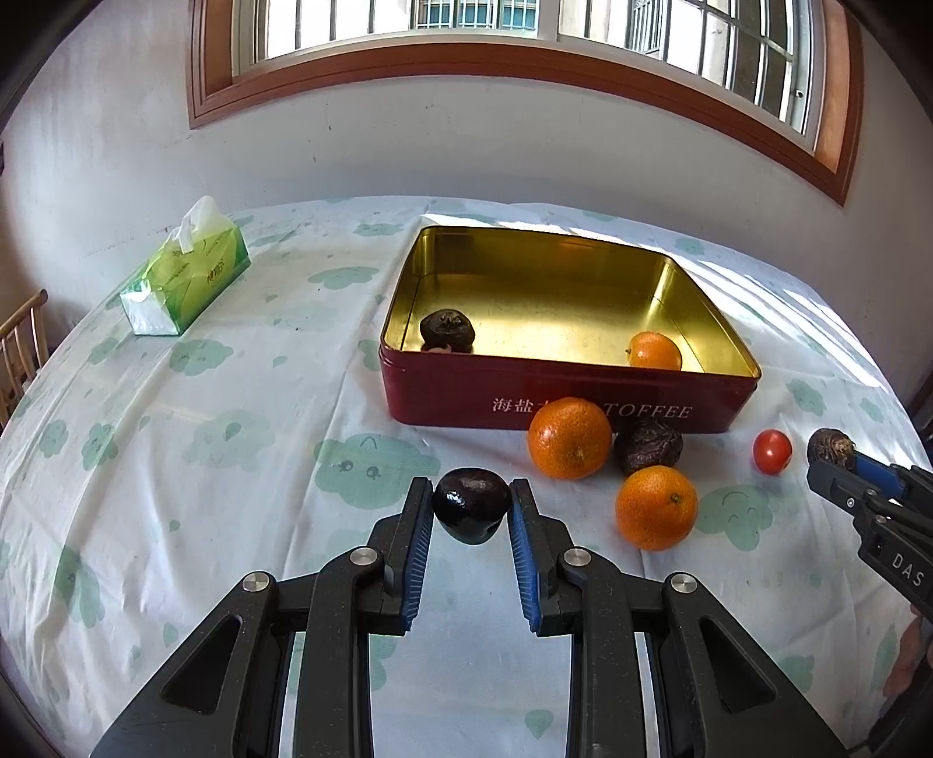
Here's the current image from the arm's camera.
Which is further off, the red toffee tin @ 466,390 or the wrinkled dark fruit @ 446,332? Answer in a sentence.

Between the red toffee tin @ 466,390 and the wrinkled dark fruit @ 446,332, the object deeper in the scene is the wrinkled dark fruit.

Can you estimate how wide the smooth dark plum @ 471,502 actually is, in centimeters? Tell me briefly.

Measured across, the smooth dark plum @ 471,502 comes to 2.3 cm.

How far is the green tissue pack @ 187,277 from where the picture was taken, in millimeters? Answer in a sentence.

In camera coordinates, the green tissue pack @ 187,277 has a depth of 245 mm.

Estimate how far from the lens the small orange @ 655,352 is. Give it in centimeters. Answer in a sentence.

The small orange @ 655,352 has a depth from the camera of 21.3 cm.

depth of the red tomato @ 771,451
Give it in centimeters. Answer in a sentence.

The z-distance from the camera to the red tomato @ 771,451 is 16.7 cm.

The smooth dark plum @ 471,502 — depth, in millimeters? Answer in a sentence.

The camera is separated from the smooth dark plum @ 471,502 by 105 mm.

